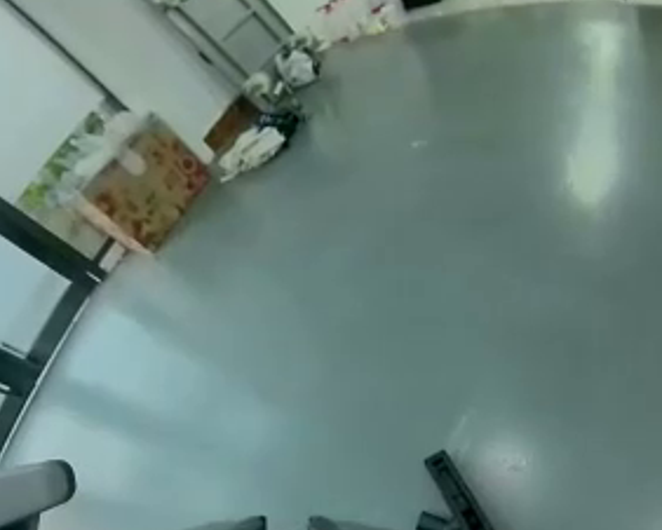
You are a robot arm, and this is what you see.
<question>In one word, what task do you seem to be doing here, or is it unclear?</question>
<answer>Unclear</answer>
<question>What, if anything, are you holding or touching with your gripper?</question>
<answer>Nothing that can be seen</answer>
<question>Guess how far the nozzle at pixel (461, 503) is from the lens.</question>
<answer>19.4 inches</answer>
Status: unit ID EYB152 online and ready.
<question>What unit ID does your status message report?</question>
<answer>EYB152</answer>
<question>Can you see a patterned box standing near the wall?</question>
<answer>Yes, there is a patterned box near the wall on the left.</answer>
